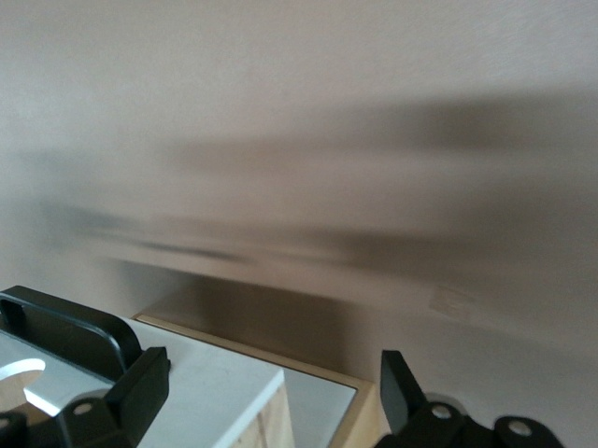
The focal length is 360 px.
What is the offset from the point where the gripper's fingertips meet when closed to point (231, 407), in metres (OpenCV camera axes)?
(-0.024, 0.031, 0.015)

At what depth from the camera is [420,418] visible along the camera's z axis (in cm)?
10.2

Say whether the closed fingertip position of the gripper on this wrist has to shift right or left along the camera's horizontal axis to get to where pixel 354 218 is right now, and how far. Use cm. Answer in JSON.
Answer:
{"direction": "right", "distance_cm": 5.2}

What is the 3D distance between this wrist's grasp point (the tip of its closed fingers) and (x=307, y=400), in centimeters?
17.6

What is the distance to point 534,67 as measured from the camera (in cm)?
19.6

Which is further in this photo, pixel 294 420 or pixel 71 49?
pixel 71 49

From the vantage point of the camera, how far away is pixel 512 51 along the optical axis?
0.650 feet

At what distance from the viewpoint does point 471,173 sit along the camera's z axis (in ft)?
0.753

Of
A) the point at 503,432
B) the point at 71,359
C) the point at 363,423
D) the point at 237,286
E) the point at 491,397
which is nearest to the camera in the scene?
the point at 503,432

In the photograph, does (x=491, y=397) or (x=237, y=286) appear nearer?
(x=491, y=397)

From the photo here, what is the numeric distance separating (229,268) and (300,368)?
0.400 feet

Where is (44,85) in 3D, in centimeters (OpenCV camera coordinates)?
(-30.3, -16.6, 42.2)

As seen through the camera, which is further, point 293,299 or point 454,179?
point 293,299

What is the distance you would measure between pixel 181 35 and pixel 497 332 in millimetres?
341

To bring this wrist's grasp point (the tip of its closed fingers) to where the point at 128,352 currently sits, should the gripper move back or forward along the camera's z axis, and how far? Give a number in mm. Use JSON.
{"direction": "forward", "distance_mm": 42}

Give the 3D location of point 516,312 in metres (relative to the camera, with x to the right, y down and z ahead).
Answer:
(0.147, 0.059, 0.245)

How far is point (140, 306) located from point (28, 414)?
0.267 meters

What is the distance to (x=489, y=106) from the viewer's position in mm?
212

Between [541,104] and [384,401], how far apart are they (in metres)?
0.180

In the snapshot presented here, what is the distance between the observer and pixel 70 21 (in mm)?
363

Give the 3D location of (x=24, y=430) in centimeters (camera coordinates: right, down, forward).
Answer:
(-7.7, 5.8, 10.1)

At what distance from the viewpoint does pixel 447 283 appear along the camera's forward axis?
10.32 inches

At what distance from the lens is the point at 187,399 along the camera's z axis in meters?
0.185

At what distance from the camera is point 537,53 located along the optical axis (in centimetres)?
19.3

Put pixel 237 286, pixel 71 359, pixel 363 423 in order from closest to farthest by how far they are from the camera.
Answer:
pixel 71 359 → pixel 363 423 → pixel 237 286

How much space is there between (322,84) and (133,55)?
20.0cm

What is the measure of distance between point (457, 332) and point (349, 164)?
15.0 centimetres
